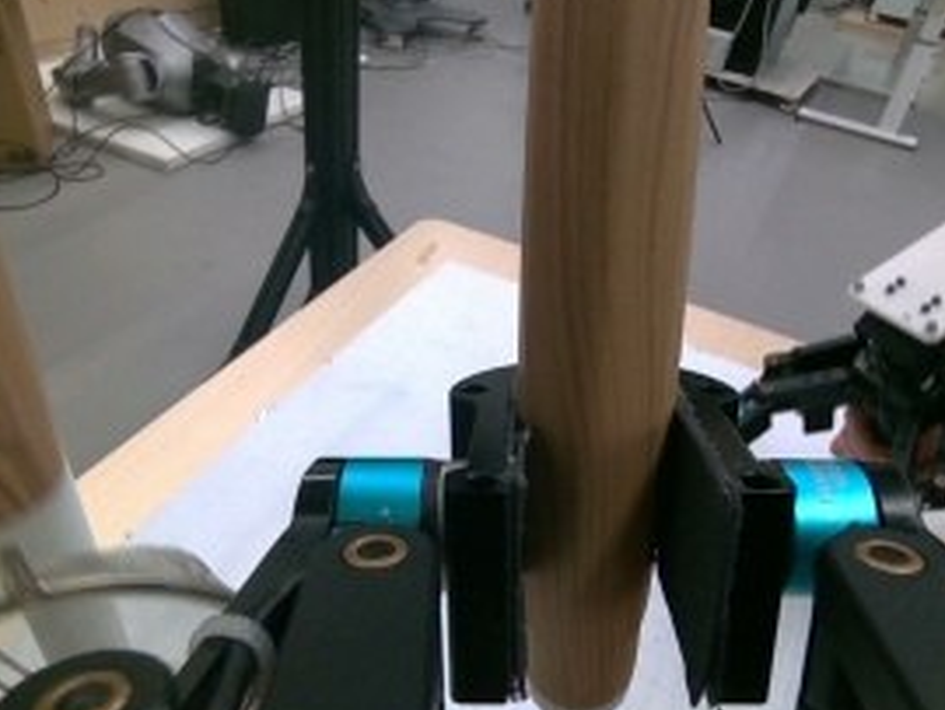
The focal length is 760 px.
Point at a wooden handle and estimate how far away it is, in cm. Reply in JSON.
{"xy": [621, 22], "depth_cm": 7.2}
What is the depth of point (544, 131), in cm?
7.9
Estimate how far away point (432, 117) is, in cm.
266.2
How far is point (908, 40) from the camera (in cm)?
307.8
